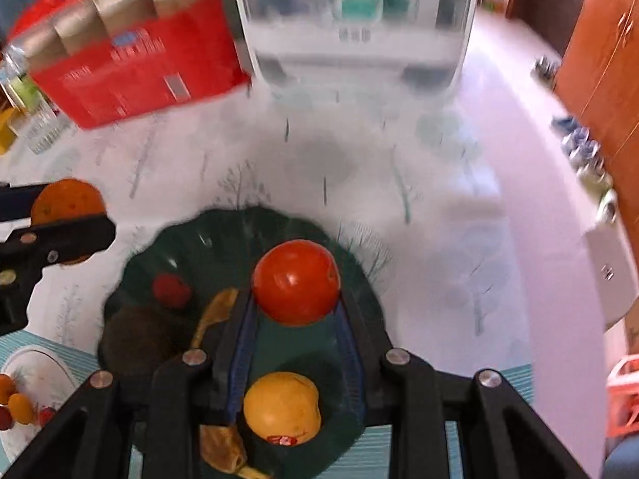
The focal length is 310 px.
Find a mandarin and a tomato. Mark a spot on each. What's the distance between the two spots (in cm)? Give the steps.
Mandarin: pixel (68, 196), depth ≈ 12.3 cm
Tomato: pixel (296, 281), depth ≈ 10.9 cm
Gap in the image plane ≈ 11.5 cm
Depth gap = 12.3 - 10.9 = 1.4 cm
Total distance = √(gap in the image plane² + depth gap²) = √(11.5² + 1.4²) = 11.6 cm
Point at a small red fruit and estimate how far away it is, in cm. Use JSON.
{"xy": [171, 289], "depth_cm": 23.9}
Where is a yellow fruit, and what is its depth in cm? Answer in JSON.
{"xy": [282, 407], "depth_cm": 17.0}
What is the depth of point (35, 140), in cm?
40.7
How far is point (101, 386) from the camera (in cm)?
6.1
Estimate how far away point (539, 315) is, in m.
0.21
